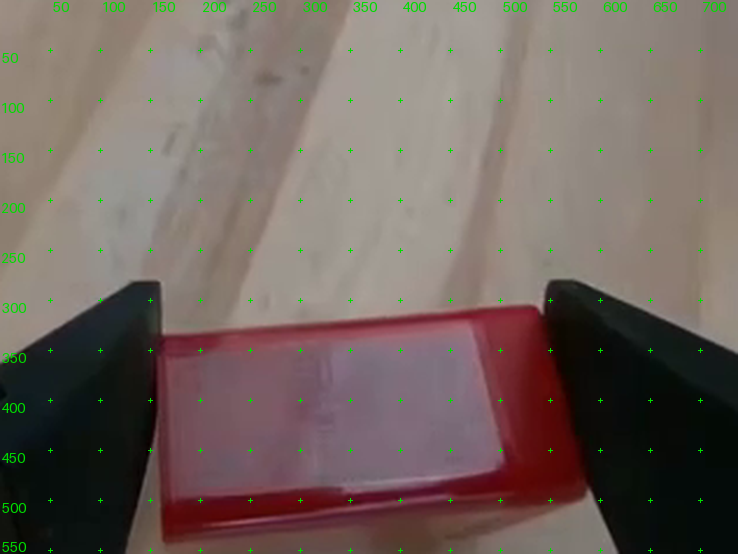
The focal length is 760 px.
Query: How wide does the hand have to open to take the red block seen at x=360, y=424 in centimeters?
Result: ~2.4 centimetres
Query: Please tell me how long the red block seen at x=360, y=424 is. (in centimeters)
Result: ~5.1 centimetres
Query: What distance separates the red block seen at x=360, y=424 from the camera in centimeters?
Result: ~9.3 centimetres
